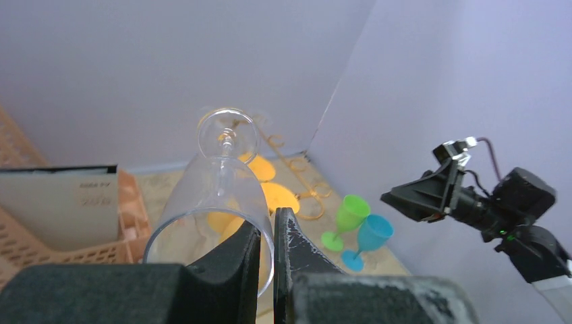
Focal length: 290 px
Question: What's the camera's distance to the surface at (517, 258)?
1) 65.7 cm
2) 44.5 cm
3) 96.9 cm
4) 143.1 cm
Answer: 2

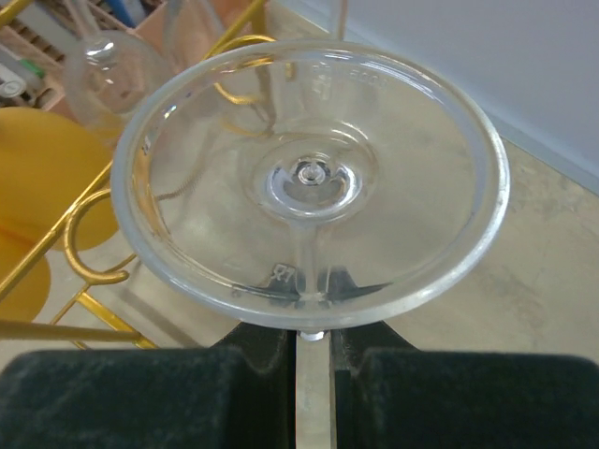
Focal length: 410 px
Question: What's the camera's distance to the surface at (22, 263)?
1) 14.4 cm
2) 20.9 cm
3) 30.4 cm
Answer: 1

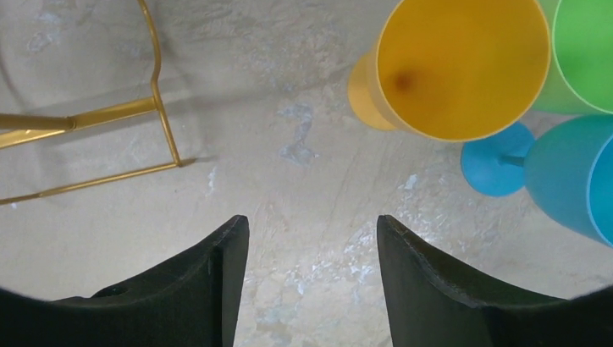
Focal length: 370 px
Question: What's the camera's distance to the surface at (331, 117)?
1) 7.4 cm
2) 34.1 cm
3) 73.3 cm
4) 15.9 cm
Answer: 2

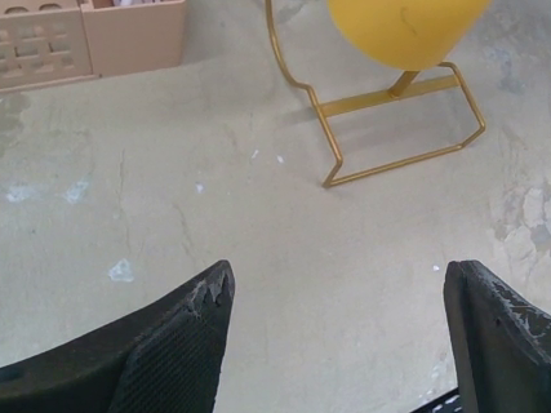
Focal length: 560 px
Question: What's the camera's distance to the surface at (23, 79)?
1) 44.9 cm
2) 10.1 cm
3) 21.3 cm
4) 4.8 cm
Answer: 1

